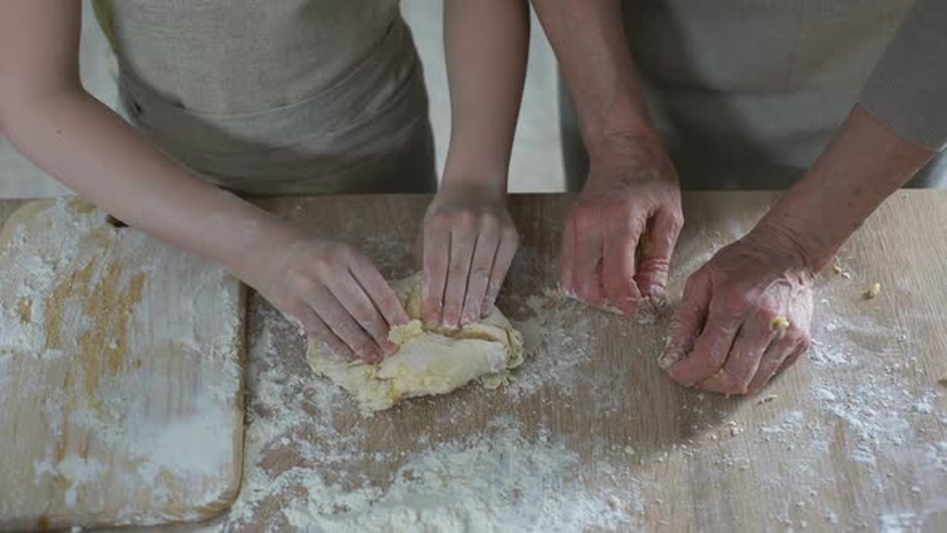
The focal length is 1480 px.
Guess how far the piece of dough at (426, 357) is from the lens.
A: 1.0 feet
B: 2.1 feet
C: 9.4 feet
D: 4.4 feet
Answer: D: 4.4 feet
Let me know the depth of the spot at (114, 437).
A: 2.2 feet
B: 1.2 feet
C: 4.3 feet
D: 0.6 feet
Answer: C: 4.3 feet
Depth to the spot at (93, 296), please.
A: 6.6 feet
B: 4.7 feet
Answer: B: 4.7 feet
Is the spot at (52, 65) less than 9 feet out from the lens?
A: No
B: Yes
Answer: B: Yes
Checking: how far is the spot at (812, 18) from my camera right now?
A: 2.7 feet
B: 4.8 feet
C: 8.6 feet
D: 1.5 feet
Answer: B: 4.8 feet
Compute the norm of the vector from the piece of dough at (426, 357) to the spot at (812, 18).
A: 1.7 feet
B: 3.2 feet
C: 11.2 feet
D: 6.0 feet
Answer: A: 1.7 feet
